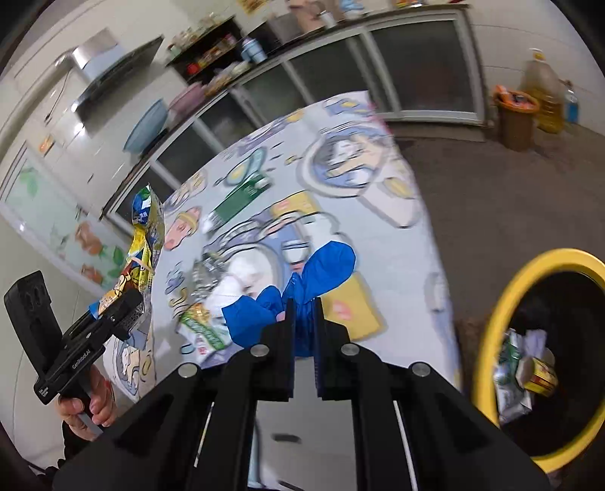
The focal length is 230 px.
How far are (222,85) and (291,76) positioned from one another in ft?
2.594

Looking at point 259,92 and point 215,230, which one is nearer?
point 215,230

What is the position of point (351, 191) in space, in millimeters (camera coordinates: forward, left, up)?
(318, -69, 77)

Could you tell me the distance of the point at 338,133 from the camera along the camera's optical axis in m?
0.428

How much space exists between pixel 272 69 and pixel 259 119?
0.573 meters

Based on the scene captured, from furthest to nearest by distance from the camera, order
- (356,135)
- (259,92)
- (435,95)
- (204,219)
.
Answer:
(259,92), (435,95), (204,219), (356,135)

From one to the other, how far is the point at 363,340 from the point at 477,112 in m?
1.203

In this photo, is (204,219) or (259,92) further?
(259,92)

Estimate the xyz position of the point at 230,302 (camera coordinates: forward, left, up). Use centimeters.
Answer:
(27.7, 9.1, -7.2)

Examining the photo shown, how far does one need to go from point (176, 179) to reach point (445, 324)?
1805 millimetres

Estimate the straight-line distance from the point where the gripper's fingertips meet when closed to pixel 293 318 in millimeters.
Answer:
27

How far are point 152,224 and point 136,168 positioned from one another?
5.343 feet

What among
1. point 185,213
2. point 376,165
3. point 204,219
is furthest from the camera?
point 185,213

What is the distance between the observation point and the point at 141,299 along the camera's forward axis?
18.2 cm

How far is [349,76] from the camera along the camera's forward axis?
101.0 cm

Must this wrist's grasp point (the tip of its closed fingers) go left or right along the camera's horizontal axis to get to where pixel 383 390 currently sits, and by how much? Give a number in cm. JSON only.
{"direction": "right", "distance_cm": 2.4}

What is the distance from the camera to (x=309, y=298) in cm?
12.3

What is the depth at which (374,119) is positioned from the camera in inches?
19.01

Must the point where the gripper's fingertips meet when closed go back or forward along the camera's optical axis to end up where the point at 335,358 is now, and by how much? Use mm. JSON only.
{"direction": "back", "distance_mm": 50}

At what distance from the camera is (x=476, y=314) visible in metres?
0.550

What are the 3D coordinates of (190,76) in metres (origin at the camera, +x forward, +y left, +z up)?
(1.674, 1.137, 1.707)

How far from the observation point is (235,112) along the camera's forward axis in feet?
5.552

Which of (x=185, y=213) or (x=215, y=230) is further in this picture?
(x=185, y=213)

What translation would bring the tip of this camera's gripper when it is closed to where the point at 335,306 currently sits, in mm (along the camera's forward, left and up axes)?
(102, -33, -26)

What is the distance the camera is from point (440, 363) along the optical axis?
15.9 cm

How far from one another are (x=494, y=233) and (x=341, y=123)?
0.682 m

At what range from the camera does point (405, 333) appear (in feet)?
0.597
